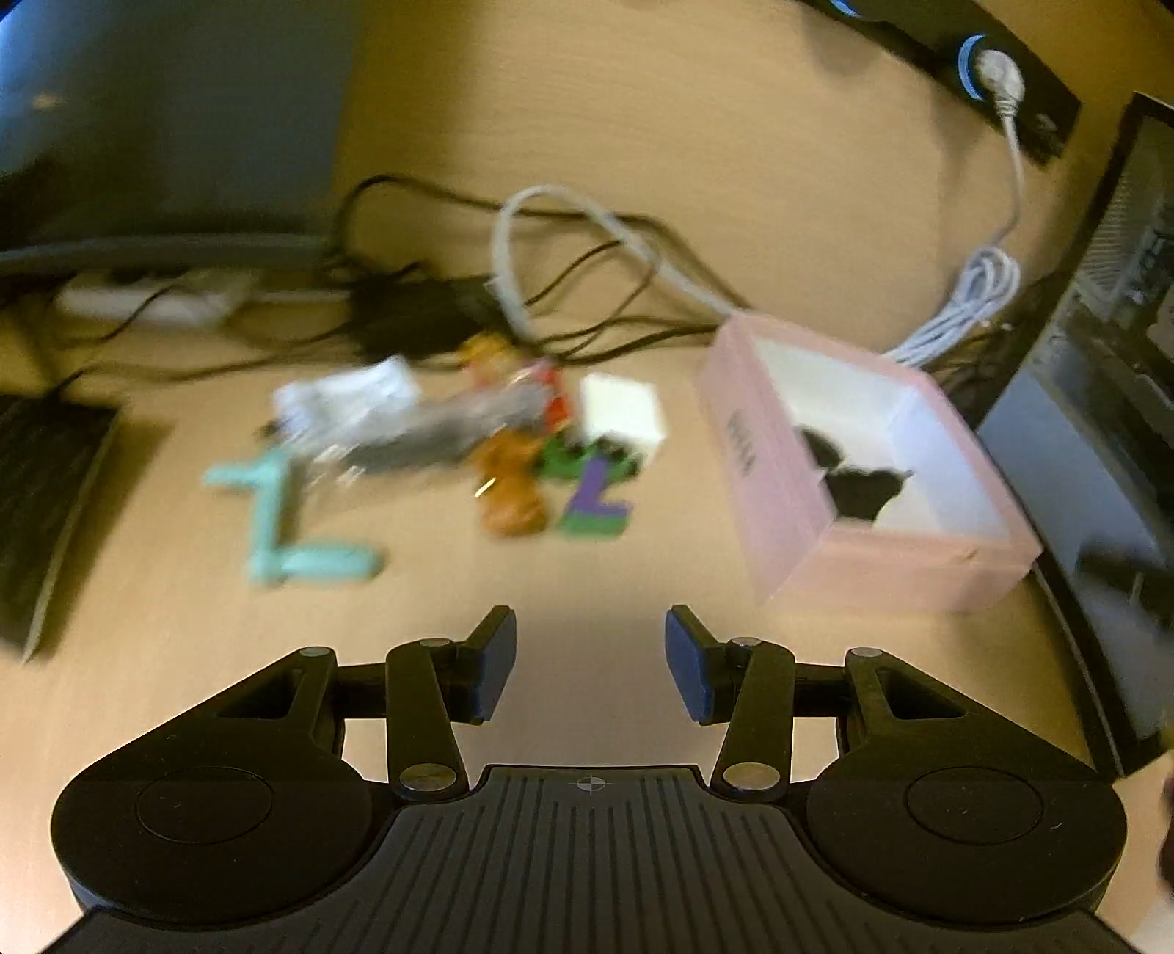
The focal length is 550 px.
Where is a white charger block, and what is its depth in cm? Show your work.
Pixel: (621, 409)
Endpoints: (580, 407), (664, 427)
Size in the image = √((664 - 580)² + (427 - 407)²) = 86 px
Actual size ≈ 5.2 cm
Depth = focal length · actual size / size in the image = 550 · 5.2 / 86 = 33.3 cm
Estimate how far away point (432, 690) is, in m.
0.083
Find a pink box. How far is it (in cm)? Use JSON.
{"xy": [952, 541], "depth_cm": 24.9}
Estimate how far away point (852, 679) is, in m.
0.081
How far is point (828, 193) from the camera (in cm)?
35.4
